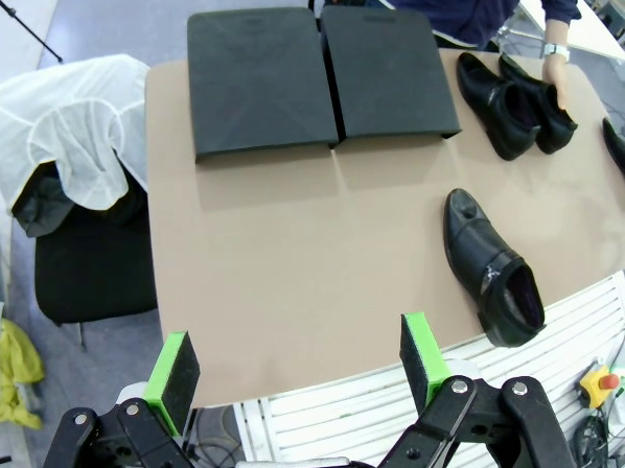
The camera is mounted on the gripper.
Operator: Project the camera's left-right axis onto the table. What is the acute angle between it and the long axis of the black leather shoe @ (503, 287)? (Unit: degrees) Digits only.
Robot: 69
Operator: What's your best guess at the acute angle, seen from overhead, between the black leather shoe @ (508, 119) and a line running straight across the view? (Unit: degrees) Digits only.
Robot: 70
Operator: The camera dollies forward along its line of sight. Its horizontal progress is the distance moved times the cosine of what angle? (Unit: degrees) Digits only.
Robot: 69
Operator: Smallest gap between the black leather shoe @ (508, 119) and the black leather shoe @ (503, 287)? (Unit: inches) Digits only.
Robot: 5.9
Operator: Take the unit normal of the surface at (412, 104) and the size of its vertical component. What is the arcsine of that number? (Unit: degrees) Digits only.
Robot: 75
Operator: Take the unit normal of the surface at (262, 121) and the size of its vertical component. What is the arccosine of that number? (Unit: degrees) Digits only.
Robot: 14
